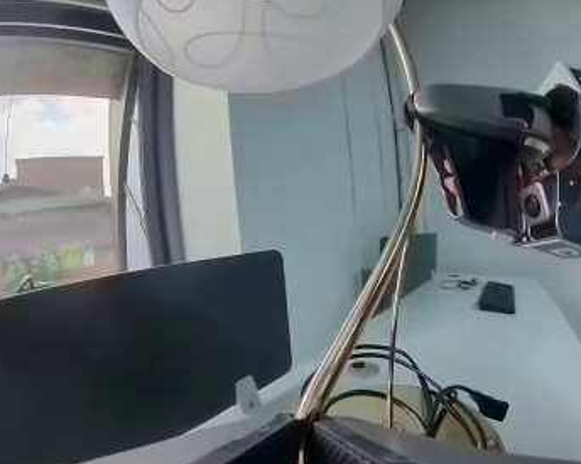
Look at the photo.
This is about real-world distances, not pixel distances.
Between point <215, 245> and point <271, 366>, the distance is 27 centimeters.
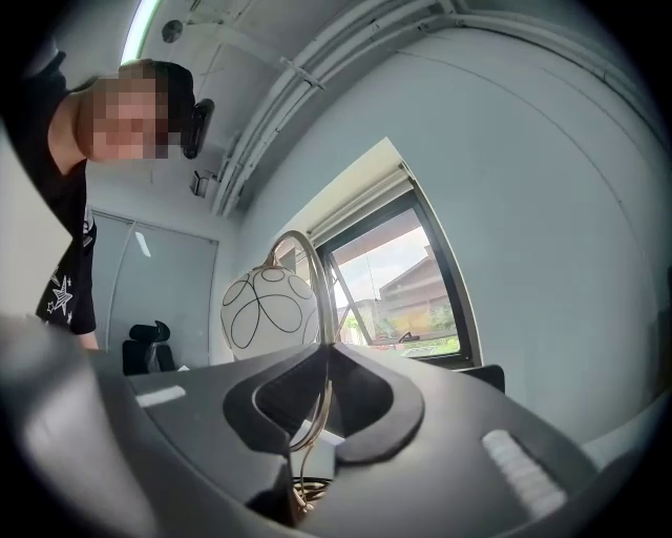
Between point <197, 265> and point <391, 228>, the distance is 214 centimeters.
